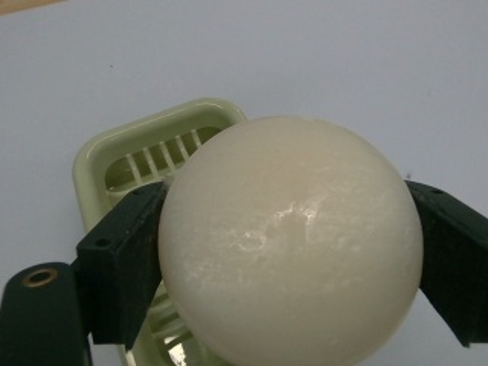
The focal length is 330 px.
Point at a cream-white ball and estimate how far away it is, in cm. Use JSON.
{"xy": [290, 231], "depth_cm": 7.1}
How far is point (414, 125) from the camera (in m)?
0.20
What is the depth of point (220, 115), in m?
0.17
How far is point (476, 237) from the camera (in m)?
0.07
